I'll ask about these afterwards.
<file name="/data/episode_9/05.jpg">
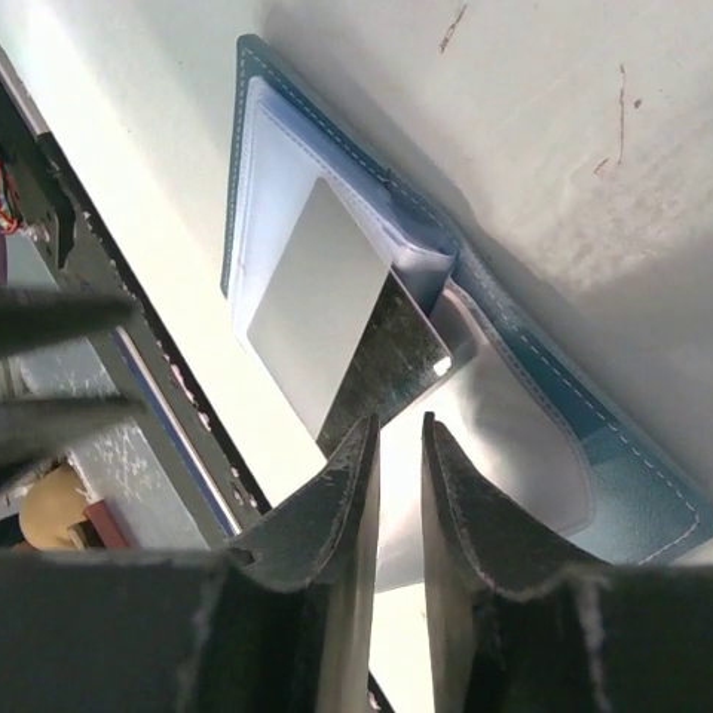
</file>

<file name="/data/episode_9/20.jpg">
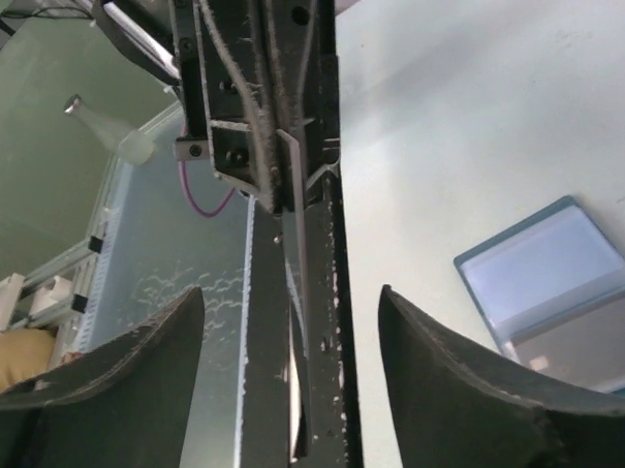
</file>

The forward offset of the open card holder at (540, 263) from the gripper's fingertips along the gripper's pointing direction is 11.8 centimeters.
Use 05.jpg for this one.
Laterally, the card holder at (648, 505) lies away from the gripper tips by 4.9 centimeters to the right.
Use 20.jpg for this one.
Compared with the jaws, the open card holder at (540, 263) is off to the right.
